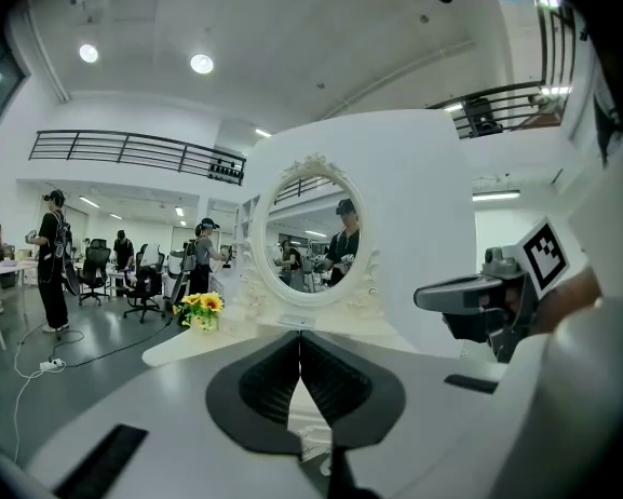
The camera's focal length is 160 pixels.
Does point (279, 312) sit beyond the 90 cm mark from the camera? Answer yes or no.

no

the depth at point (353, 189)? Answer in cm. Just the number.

70.8

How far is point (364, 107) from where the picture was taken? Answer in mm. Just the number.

3687

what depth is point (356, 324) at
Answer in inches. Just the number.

24.9

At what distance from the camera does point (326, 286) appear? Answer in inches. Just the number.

28.7

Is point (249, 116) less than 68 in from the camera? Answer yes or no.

no

